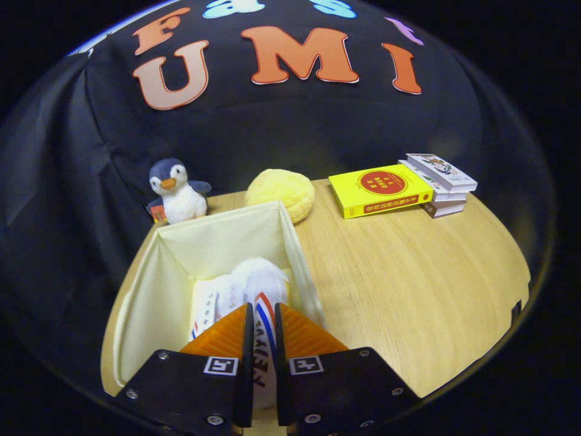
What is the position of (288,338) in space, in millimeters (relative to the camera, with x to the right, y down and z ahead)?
(2, 76, 91)

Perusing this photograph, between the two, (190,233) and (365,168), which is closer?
(190,233)

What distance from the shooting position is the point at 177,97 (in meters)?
0.478

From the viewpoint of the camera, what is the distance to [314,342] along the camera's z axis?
0.086 meters

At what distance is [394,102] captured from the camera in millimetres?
516

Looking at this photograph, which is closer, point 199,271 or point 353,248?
point 199,271

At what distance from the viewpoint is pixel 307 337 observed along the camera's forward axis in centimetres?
9.1

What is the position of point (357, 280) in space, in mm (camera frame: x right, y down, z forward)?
(124, 127, 330)

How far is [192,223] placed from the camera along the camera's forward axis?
0.250 meters

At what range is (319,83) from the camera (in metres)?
0.492

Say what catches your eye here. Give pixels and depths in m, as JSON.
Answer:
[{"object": "light wooden table", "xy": [414, 278], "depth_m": 0.309}, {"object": "open cream fabric storage box", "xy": [160, 284], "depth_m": 0.228}, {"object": "red circle", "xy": [380, 189], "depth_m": 0.484}, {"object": "small blue-and-white plush penguin", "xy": [174, 191], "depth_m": 0.426}, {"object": "round yellow plush cushion", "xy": [281, 193], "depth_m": 0.413}]

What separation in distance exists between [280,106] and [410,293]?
26.12 inches

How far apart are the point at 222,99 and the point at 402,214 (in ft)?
2.190

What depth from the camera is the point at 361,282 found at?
0.325 m

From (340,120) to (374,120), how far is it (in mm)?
132

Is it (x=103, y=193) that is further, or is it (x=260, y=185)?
(x=103, y=193)

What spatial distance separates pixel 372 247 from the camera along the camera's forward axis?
1.290 ft

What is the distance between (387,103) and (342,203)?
0.481 m
